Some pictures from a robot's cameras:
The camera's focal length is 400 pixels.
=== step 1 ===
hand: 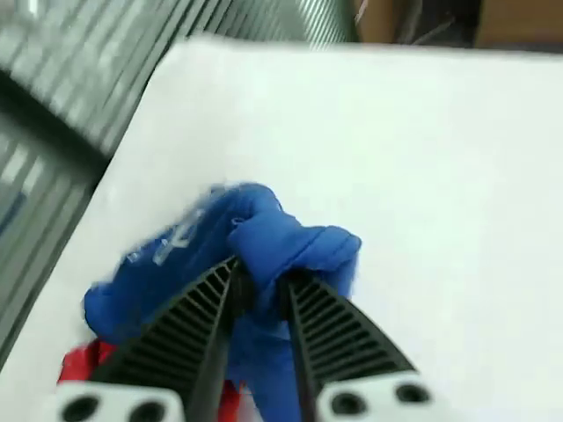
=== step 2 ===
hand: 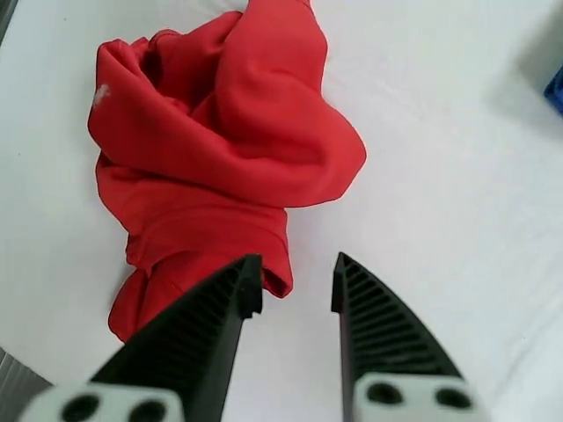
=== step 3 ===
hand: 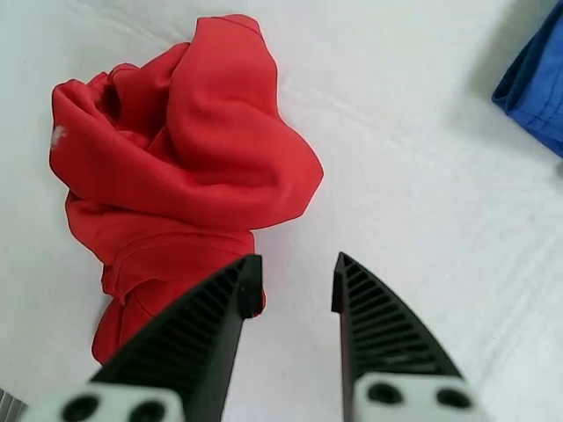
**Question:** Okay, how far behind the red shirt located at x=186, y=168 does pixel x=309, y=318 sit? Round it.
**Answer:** 5 centimetres

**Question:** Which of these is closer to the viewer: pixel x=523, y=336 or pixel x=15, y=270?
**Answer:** Pixel x=523, y=336

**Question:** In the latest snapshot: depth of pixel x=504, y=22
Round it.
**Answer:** 22 centimetres

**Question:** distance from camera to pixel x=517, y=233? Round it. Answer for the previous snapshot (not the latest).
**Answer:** 23 centimetres

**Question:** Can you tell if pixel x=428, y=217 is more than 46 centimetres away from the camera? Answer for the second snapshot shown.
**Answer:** No

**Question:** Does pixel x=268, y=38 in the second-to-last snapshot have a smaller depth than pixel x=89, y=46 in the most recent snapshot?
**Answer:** Yes

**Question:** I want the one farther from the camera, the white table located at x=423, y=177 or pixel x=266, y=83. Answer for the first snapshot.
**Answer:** Pixel x=266, y=83

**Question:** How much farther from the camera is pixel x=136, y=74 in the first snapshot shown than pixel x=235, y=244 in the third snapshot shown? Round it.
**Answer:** 32 centimetres

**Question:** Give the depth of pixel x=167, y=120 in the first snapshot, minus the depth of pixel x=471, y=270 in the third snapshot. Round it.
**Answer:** 25 centimetres

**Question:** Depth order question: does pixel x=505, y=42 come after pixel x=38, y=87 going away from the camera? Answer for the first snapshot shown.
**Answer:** Yes

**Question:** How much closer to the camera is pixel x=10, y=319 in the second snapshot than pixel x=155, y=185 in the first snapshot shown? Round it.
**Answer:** 15 centimetres

